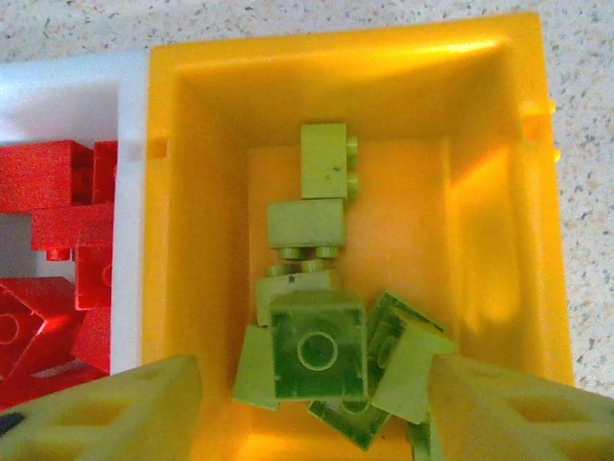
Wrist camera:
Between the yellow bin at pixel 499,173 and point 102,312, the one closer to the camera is the yellow bin at pixel 499,173.
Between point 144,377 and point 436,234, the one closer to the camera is point 144,377.
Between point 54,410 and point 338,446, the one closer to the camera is point 54,410.
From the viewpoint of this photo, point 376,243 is 0.180 m away.
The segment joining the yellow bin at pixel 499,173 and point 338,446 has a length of 0.136 m.
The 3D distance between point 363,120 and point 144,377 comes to 0.125 m.
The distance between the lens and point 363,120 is 0.158 m.
